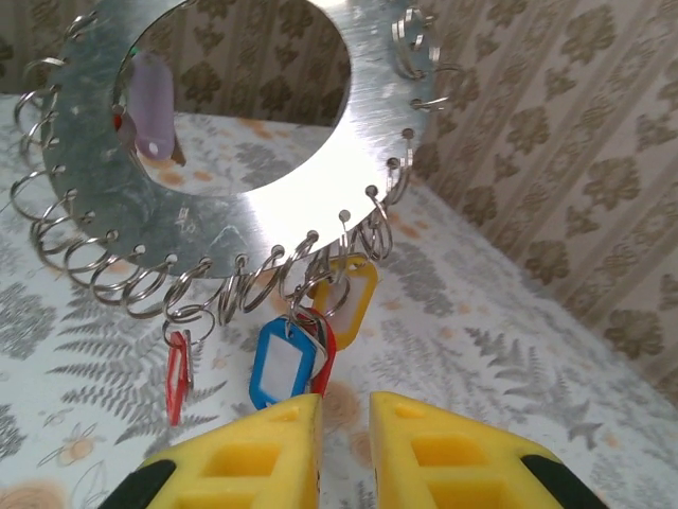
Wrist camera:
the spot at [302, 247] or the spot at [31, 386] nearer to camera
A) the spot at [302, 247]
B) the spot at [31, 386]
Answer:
A
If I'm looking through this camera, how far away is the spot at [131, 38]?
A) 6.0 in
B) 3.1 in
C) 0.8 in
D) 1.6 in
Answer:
A
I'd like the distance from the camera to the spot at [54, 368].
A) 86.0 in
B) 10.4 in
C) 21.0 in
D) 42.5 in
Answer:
B
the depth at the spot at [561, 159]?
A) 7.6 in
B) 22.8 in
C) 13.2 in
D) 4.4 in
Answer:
B
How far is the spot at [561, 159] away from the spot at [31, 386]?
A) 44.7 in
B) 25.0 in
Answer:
B
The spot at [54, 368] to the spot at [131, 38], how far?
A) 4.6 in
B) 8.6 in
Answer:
B
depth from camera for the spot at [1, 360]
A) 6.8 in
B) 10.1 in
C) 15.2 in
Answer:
B
